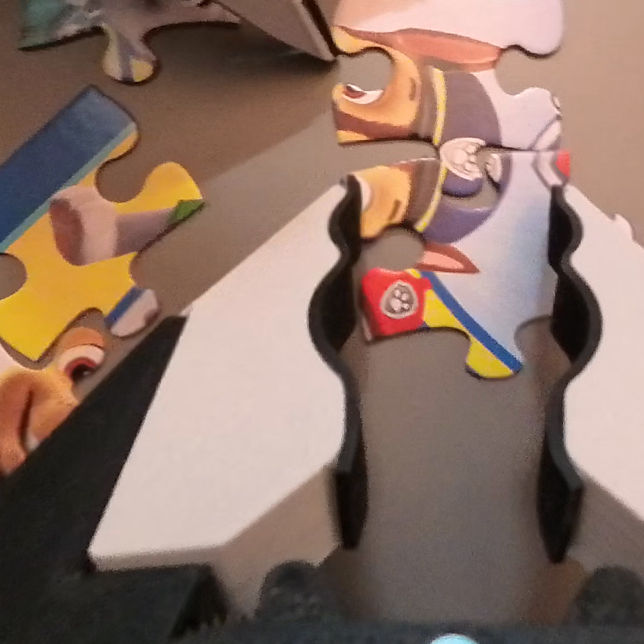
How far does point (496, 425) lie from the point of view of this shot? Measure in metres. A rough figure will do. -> 0.16 meters
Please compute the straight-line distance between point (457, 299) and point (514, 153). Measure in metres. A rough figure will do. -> 0.04 meters
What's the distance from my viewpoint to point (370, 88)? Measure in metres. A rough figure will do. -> 0.16 meters
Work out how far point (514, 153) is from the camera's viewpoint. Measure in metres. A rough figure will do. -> 0.15 meters
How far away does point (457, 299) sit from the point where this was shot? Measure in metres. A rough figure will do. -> 0.16 meters
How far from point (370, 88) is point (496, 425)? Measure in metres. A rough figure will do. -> 0.09 meters
